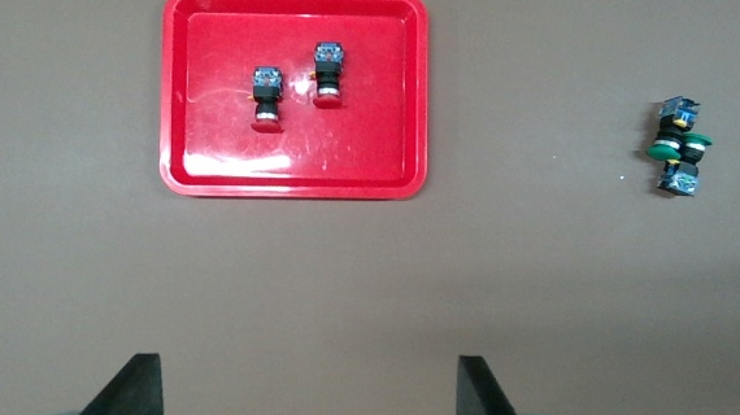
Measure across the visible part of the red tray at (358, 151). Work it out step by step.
Real size ~ 33.0 cm
Opposite edges: (162, 90), (426, 94)
Apparent size = sqrt((426 - 162)**2 + (94 - 90)**2) = 264 px
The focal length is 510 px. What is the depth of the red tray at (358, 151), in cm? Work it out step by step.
Depth = focal length * real size / apparent size = 510 * 33.0 / 264 = 63.8 cm
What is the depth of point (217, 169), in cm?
65.1
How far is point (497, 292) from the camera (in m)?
0.658
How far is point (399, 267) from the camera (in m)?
0.655
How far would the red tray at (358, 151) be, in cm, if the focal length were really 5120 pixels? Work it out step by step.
Depth = focal length * real size / apparent size = 5120 * 33.0 / 264 = 640.0 cm
